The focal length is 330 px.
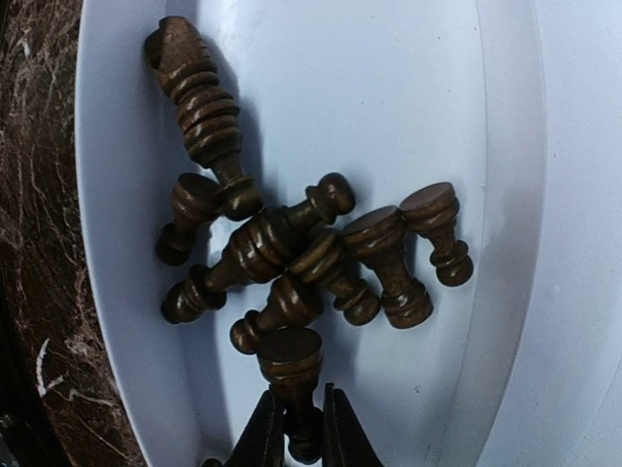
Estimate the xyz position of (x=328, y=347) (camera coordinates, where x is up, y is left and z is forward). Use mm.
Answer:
(-36, -8, 102)

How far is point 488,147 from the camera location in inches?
3.22

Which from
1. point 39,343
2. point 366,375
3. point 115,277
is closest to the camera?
point 115,277

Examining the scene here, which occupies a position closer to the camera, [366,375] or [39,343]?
[366,375]

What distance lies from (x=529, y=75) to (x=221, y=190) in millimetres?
95

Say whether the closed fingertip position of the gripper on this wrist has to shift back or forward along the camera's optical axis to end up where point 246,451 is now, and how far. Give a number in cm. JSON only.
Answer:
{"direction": "back", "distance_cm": 3.3}

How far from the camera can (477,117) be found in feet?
0.27

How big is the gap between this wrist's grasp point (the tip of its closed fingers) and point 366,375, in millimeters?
23

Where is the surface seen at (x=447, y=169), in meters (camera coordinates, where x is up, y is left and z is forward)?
(0.018, -0.040, 0.085)

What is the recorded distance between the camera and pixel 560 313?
0.09 meters

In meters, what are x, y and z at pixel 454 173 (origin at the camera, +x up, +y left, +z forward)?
(0.017, -0.042, 0.085)

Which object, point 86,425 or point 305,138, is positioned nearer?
point 305,138

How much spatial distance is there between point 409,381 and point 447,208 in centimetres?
6.0

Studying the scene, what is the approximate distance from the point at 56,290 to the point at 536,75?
0.20 m

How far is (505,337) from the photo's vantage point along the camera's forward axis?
0.303ft

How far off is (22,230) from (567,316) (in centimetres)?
22.5

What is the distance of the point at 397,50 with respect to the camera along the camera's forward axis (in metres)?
0.08

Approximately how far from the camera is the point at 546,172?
0.263ft

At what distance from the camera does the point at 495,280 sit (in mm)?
89

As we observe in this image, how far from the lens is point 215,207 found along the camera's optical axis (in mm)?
85

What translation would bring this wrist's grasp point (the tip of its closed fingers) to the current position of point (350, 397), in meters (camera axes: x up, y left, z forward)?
(-0.004, -0.016, 0.011)

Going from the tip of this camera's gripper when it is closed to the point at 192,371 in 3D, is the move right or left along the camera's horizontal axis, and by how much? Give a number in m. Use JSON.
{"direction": "left", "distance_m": 0.040}

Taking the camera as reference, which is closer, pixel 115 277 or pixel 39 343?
pixel 115 277

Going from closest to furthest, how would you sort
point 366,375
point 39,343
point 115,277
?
point 115,277, point 366,375, point 39,343

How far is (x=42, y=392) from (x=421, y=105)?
0.23 m

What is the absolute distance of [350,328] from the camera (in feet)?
0.33

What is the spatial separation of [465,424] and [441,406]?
0.02 meters
